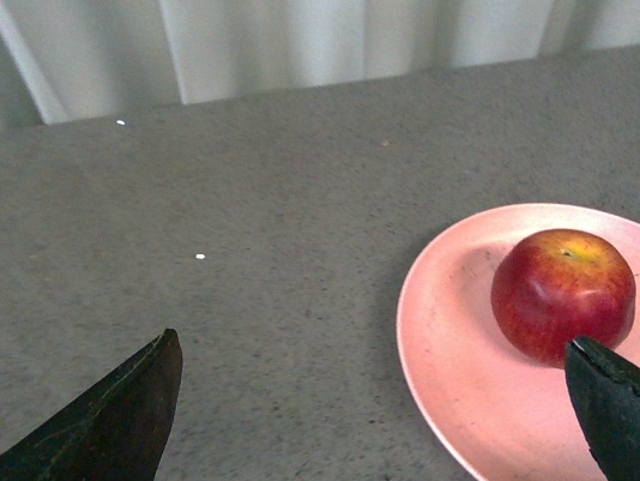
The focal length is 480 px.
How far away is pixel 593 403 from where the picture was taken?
8.9cm

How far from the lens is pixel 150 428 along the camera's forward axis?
0.09 meters

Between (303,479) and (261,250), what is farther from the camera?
(261,250)

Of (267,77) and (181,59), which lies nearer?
(181,59)

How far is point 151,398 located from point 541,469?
0.822 ft

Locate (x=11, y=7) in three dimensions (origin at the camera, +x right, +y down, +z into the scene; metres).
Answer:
(-0.274, -0.207, 0.428)

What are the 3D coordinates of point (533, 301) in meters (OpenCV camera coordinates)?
(0.120, 0.034, 0.266)

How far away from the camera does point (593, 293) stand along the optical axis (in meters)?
0.26

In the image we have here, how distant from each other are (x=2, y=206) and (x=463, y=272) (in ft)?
1.38

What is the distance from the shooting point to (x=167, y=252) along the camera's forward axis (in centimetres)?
39.3

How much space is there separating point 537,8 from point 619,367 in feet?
1.76

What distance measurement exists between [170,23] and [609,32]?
1.642ft

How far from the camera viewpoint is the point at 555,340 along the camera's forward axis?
0.26m

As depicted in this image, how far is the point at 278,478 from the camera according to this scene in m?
0.27

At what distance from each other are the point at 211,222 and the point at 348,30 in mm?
253

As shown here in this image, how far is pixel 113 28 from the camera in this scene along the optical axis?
0.48 metres

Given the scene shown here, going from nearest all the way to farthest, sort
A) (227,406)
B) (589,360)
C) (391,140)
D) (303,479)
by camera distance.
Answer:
(589,360)
(303,479)
(227,406)
(391,140)

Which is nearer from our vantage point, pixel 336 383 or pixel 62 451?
pixel 62 451

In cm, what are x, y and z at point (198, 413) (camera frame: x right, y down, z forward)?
(-7.6, 10.8, 29.7)

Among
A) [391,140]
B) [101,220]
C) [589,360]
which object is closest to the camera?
[589,360]

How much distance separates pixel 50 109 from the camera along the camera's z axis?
0.53 meters

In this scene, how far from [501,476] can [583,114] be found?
1.272 feet

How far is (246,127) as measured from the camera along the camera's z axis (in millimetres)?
509
